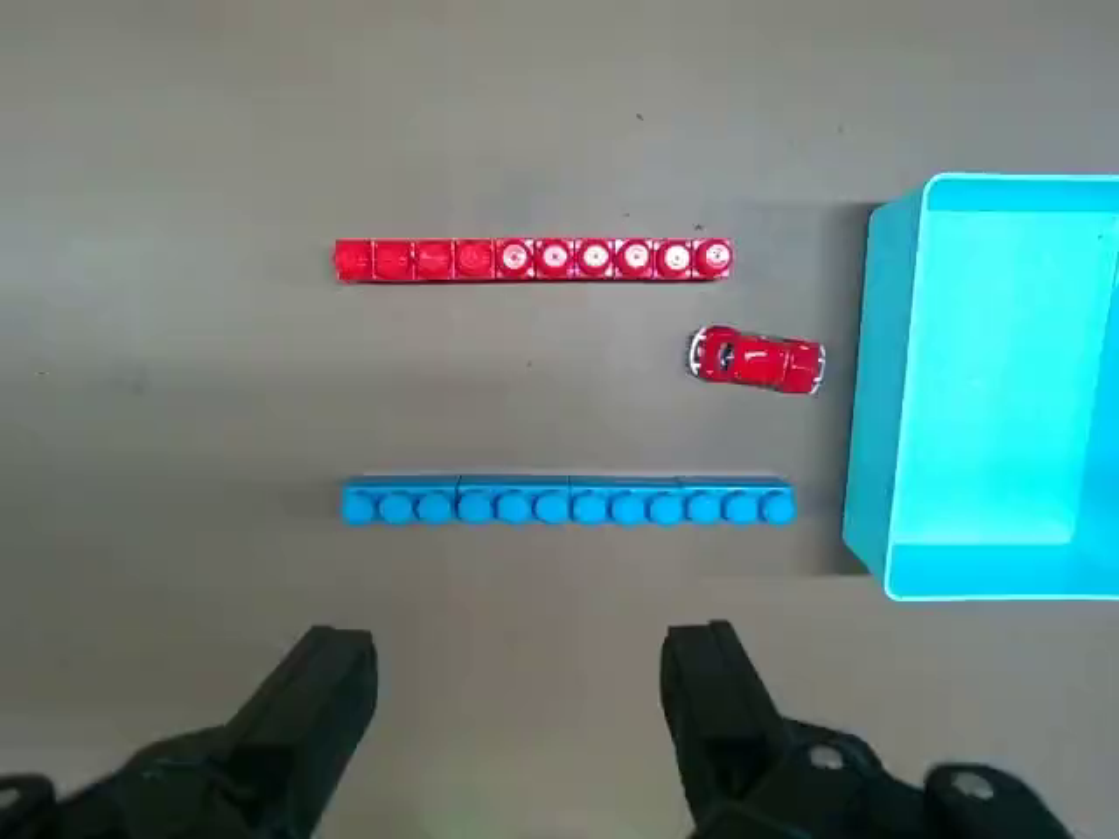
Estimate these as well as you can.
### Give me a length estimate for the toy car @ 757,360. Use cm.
11.1 cm

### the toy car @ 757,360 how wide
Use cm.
4.2 cm

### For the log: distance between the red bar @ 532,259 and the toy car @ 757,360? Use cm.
20.4 cm

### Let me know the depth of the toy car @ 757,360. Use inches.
22.2 in

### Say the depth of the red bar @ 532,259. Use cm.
52.8 cm

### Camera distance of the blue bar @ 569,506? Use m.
0.572 m

